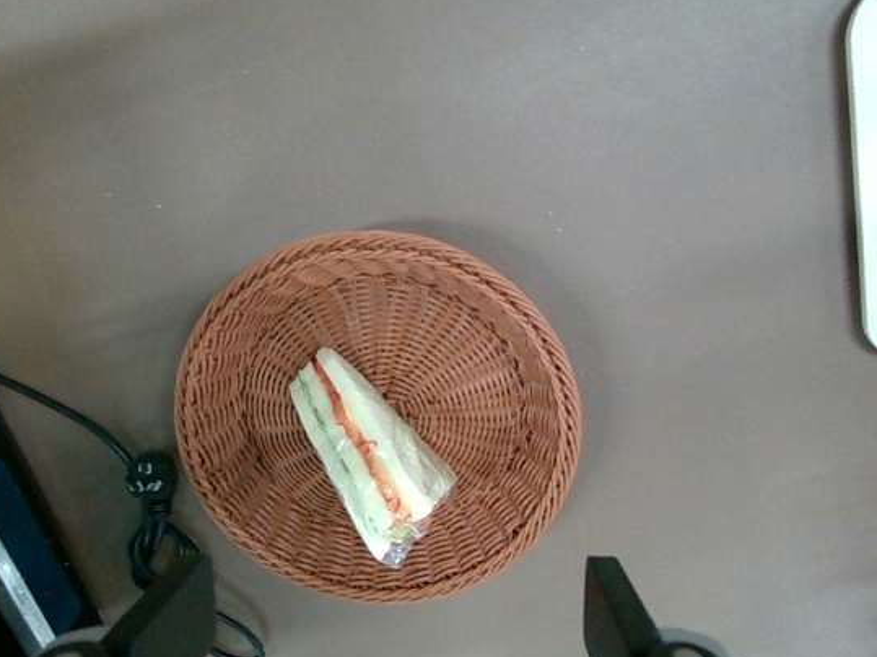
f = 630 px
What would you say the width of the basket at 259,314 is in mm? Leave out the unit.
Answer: 290
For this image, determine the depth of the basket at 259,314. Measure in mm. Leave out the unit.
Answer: 452
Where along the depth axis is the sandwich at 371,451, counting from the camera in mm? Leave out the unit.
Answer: 418
